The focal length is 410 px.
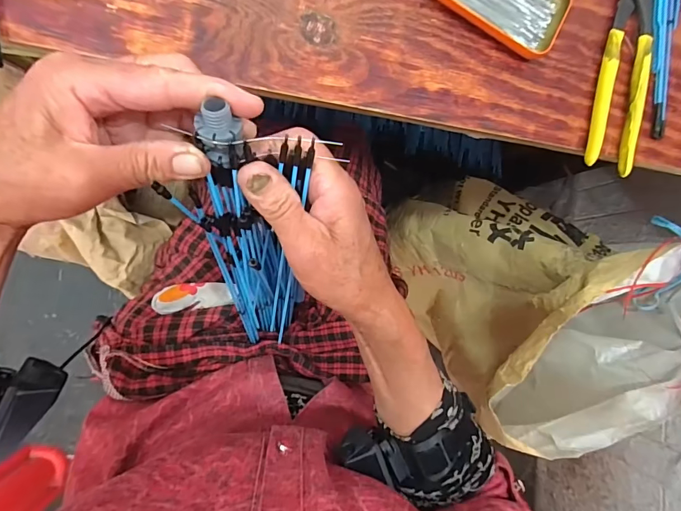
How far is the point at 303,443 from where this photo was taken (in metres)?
0.314

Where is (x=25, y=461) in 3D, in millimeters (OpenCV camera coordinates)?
(-665, 437, 979)

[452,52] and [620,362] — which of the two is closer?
[452,52]

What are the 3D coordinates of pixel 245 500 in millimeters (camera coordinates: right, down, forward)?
(-55, 147, 263)

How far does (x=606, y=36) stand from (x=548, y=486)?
1.198 metres

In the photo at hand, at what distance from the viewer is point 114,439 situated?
0.406 metres

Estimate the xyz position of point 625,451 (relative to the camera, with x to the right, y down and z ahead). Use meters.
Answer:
(0.625, 0.427, 0.868)

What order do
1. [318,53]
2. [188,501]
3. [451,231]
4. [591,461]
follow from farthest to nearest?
[591,461] > [451,231] > [318,53] > [188,501]

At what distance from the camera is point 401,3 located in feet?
1.115

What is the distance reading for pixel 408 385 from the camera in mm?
296

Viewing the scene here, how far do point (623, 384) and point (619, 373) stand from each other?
0.049ft

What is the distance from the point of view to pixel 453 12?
1.117 feet

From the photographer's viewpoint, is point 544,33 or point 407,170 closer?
point 544,33

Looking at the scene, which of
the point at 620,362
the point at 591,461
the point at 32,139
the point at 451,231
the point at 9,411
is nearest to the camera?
the point at 32,139

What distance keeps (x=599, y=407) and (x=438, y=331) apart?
439 mm

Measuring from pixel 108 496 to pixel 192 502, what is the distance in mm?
44

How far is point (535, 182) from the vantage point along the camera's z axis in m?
1.035

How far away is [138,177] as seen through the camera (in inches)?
8.52

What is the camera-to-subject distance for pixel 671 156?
37.4 cm

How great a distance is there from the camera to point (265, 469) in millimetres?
281

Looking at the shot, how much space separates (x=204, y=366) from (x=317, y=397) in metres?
0.127

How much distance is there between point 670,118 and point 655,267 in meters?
0.208

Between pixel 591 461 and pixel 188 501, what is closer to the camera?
pixel 188 501
